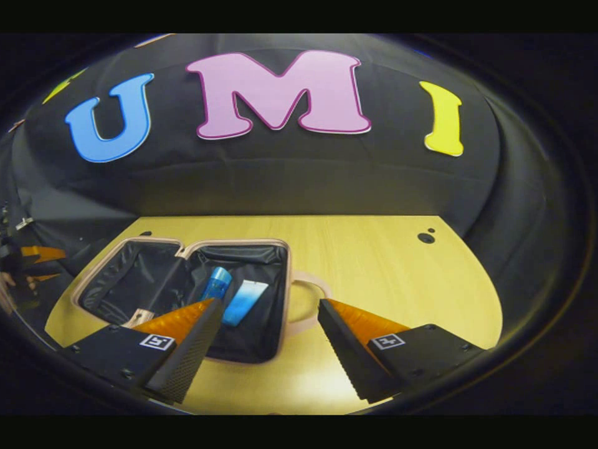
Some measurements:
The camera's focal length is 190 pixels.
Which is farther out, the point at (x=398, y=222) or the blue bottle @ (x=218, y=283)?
the point at (x=398, y=222)

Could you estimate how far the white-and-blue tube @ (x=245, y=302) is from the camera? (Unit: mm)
296 mm

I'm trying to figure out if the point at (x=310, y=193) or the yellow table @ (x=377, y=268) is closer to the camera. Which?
the yellow table @ (x=377, y=268)

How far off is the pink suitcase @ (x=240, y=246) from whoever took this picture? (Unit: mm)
364 mm

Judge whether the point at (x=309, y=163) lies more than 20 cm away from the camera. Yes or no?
yes

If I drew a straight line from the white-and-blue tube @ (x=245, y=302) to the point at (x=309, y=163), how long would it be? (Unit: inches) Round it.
14 in

